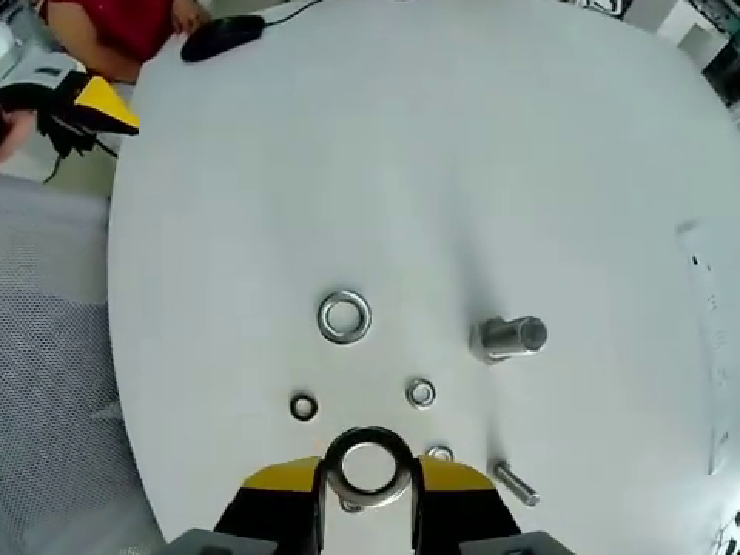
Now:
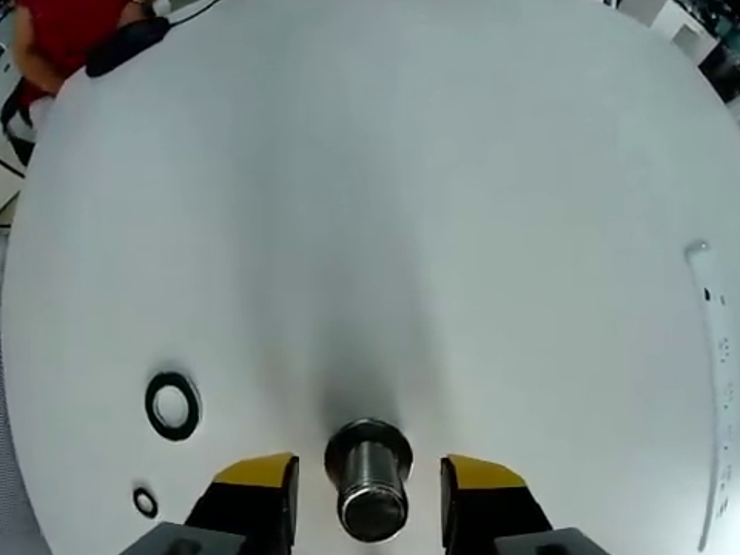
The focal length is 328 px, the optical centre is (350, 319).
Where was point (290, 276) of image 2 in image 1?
[429, 228]
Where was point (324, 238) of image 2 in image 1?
[448, 206]
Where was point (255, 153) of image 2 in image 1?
[389, 145]
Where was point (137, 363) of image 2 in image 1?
[308, 288]
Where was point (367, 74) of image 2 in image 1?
[456, 95]
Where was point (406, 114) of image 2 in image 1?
[487, 128]
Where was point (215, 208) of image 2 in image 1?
[366, 180]
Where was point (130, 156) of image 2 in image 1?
[270, 134]
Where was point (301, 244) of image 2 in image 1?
[434, 209]
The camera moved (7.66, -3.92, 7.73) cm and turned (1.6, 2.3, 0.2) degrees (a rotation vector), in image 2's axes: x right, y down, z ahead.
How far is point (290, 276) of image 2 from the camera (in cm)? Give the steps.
Match in image 1: (429, 228)
Lens distortion: small
Corrected for the turn = (429, 228) rotated by (-1.6, -2.3, -0.2) degrees = (414, 238)
Shift in x = 414 - 290 = 124 px
Pixels from centre = 414 - 350 = 64 px
Depth = (focal length * move right - pixels from centre * move ahead) / shift = (328 * 7.66 - 64 * 7.73) / 124 = (2512.48 - 494.72) / 124 = 2017.76 / 124 = 16.3 cm
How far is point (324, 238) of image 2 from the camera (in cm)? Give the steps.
Match in image 1: (448, 206)
Lens distortion: too large to triangulate
Depth by eye ≈ 15.6 cm
